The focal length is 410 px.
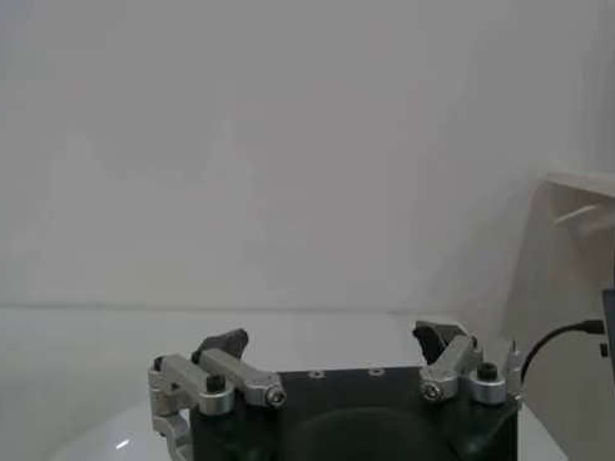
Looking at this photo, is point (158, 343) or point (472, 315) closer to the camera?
point (158, 343)

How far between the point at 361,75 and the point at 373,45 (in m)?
0.04

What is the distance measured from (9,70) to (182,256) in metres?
0.32

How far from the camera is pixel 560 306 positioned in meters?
0.54

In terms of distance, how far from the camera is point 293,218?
22.82 inches

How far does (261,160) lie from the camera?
0.56 metres

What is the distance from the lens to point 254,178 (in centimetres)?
56.4

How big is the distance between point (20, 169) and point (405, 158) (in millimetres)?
519

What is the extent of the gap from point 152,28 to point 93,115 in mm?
136

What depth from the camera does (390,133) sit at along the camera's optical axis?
1.803 ft

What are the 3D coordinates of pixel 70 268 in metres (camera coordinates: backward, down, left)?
(-0.593, 0.055, 0.341)

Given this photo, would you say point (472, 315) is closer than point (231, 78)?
No

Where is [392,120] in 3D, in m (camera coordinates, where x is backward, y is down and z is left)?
(-0.546, -0.144, -0.112)

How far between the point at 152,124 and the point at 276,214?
201 mm

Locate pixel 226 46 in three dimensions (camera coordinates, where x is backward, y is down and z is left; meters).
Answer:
(-0.519, -0.229, 0.102)

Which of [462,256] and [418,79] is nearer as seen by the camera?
[418,79]

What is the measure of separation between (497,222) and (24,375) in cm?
61.9

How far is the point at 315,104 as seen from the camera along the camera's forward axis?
53.9 centimetres

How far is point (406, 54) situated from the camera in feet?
1.72

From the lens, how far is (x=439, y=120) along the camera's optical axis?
545 millimetres

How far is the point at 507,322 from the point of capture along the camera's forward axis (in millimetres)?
610
